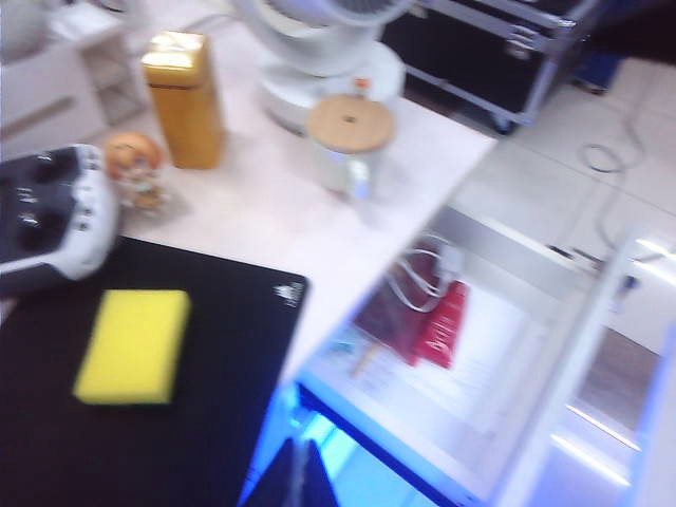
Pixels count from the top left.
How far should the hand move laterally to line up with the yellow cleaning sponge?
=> 17.3 cm left.
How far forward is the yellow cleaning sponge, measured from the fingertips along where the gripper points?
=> 24.0 cm.
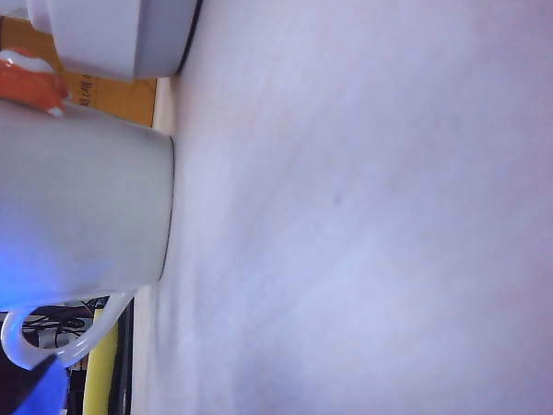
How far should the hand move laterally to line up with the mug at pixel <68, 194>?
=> 6.9 cm left.
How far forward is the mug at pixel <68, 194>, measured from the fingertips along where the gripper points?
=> 7.7 cm.
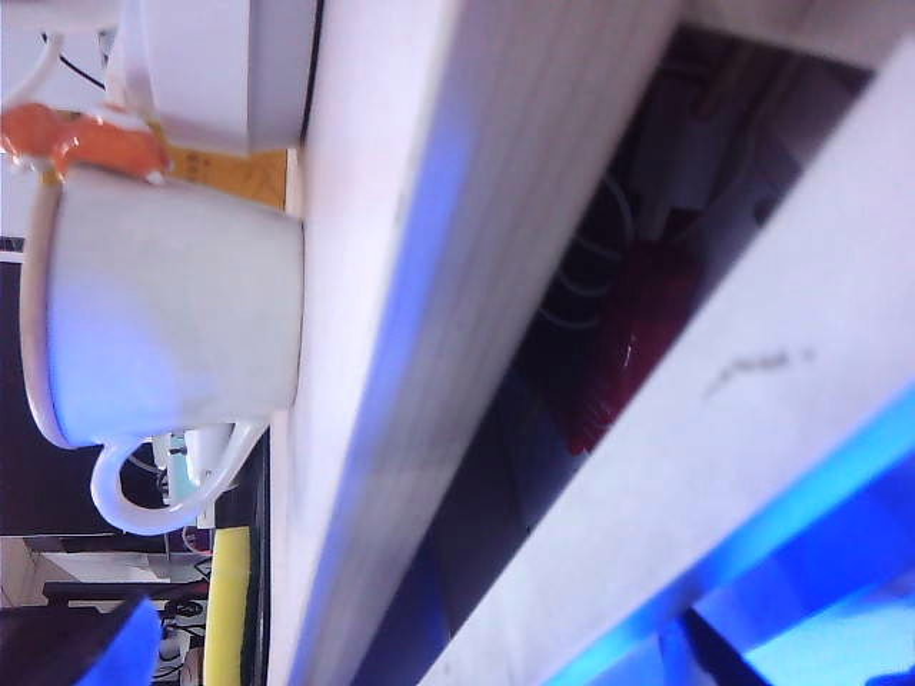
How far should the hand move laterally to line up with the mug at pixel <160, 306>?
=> 9.0 cm left.
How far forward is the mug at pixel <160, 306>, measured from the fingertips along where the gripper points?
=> 11.8 cm.
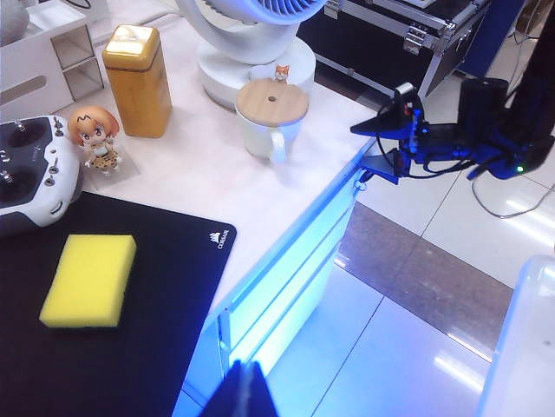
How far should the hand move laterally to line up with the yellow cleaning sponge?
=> 19.5 cm left.
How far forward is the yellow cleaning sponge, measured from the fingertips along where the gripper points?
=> 24.2 cm.
